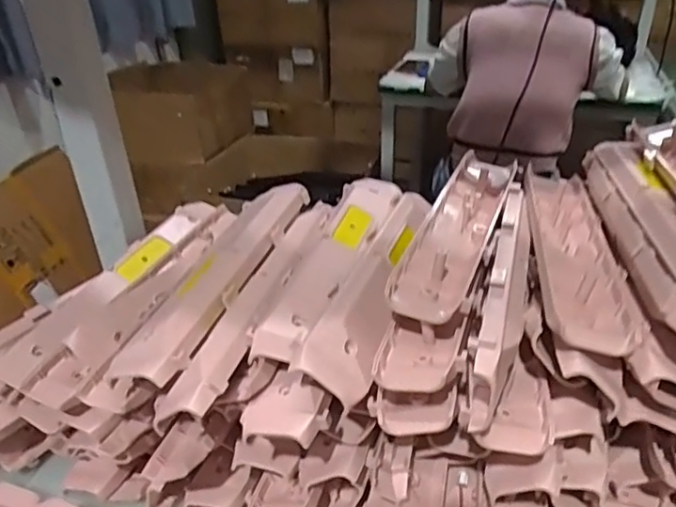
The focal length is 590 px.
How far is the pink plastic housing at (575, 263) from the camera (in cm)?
43.7
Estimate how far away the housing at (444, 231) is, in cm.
48.6
